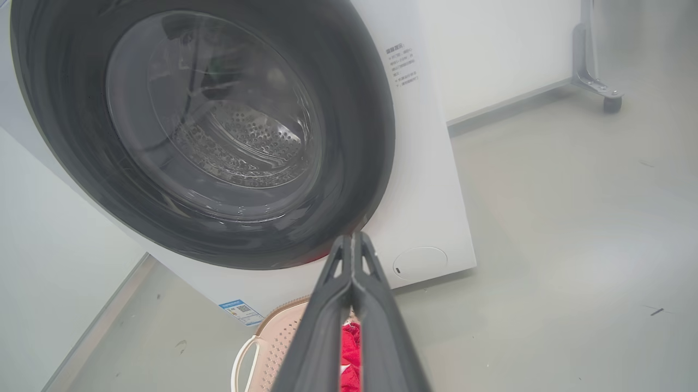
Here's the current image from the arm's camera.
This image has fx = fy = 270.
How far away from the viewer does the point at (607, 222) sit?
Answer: Estimated at 47.1 centimeters.
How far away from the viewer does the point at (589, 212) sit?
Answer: Estimated at 50.1 centimeters.
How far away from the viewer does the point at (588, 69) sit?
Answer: Estimated at 75.7 centimeters.
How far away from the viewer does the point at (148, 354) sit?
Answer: Estimated at 75.9 centimeters.
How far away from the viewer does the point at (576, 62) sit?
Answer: Estimated at 74.2 centimeters.
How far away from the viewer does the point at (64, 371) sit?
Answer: Estimated at 81.9 centimeters.
